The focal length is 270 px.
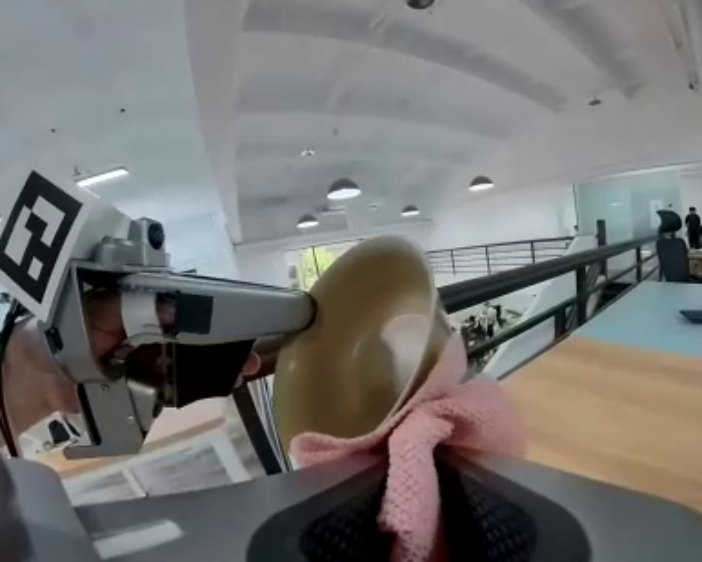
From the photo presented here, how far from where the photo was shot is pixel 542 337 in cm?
329.4

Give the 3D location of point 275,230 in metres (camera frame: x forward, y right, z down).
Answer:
(7.374, -1.991, -1.328)

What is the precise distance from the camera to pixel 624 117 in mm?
3103

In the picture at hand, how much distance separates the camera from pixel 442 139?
5.643 m

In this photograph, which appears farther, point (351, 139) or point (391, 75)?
point (351, 139)

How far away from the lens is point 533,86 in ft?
11.968

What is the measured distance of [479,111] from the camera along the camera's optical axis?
463.6 centimetres

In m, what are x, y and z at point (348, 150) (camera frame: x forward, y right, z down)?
(5.701, -0.146, -2.769)

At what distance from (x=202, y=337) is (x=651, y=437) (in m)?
0.680

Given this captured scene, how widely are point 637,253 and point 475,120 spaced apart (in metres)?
4.597

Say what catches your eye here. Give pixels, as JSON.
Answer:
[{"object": "pink cloth", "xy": [422, 437]}]

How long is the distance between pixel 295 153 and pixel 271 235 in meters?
2.469

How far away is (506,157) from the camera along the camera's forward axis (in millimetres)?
5640

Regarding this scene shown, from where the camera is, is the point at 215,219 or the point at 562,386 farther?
the point at 215,219

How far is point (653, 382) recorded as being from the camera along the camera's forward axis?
0.381 meters

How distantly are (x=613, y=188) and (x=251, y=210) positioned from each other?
29.835 feet

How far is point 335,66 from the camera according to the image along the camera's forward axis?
3.358 m

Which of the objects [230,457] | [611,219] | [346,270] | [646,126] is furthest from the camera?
[611,219]
